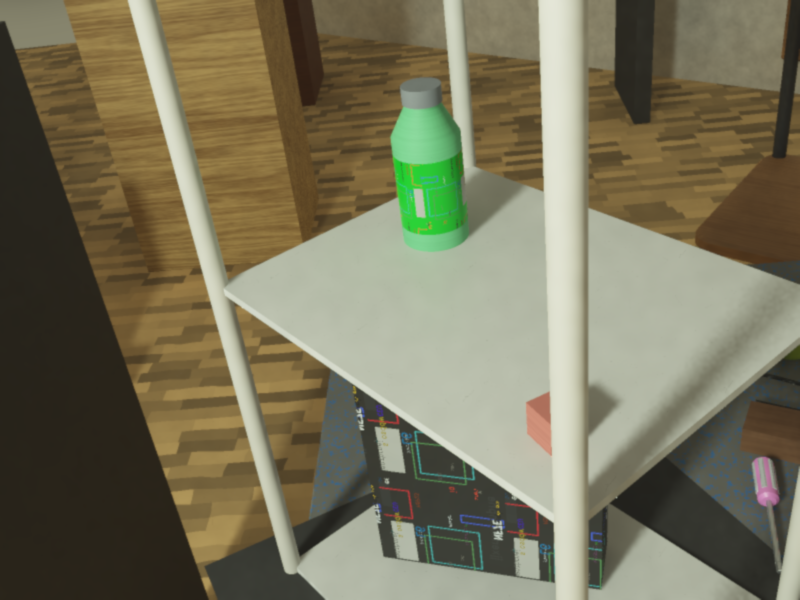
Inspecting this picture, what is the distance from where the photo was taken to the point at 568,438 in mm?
408

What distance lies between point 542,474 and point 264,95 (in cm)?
209.6

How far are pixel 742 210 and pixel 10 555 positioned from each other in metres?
1.40

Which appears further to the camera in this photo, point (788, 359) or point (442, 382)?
point (788, 359)

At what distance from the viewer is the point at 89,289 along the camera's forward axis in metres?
1.25

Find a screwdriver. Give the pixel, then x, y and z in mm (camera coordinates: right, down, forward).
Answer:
(768, 498), at (352, 190, 854)

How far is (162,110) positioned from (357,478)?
0.49 meters

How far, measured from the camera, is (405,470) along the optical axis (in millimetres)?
782

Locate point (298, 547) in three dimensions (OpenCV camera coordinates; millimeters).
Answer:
(-101, 246, 889)

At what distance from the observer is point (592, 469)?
1.582 feet

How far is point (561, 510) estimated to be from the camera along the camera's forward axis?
1.431 ft

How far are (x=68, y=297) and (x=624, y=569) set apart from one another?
782 mm

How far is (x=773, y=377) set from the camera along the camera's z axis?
1017mm

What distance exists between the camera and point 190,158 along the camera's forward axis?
62.9 cm

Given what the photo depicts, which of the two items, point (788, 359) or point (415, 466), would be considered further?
point (788, 359)

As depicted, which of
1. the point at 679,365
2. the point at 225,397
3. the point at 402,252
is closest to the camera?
the point at 679,365

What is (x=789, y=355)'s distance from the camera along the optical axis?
102.1 centimetres

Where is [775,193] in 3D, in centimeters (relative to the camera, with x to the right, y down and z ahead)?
(74.6, -21.1, 177.4)
